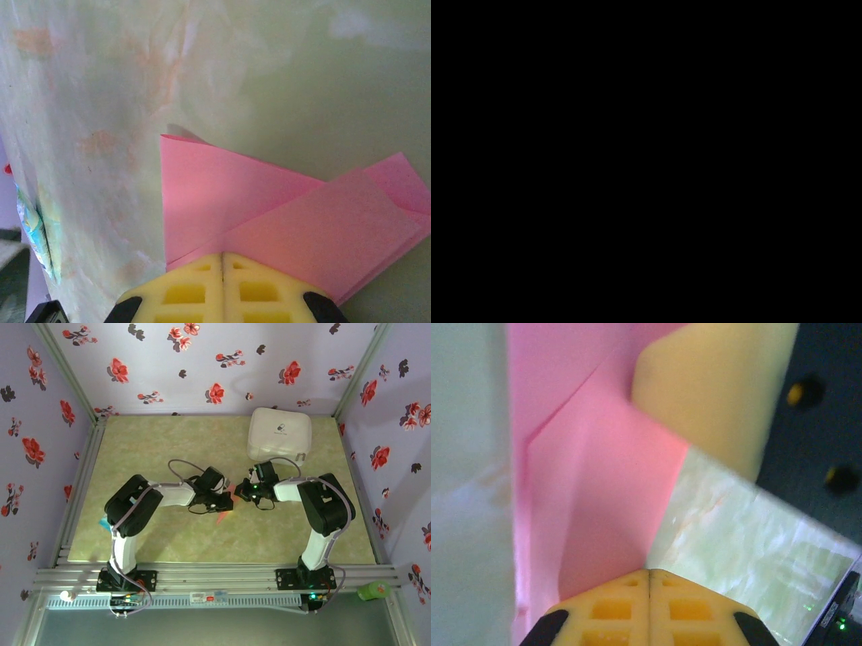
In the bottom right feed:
- Any idea how far the spot at pixel (597, 548) is from the pink paper at pixel (599, 498) (centimetres)?
- 1.5 cm
- Find the distance between the pink paper at pixel (599, 498) and the camera. [centimetres]
- 7.4 cm
- which is deeper the spot at pixel (625, 552) or the spot at pixel (828, 567)
- the spot at pixel (828, 567)
- Which is the far one, the spot at pixel (660, 471) or the spot at pixel (544, 515)?
- the spot at pixel (660, 471)
- For this image, is the camera closer to the spot at pixel (692, 510) or not, when compared with the spot at pixel (597, 548)?
- no
- Give me the range from the camera to the spot at pixel (674, 445). [centimetres]
- 8.8 cm
- How far apart, point to point, are the spot at pixel (544, 515) and the spot at pixel (828, 567) (centimetres)?
- 31.7 cm
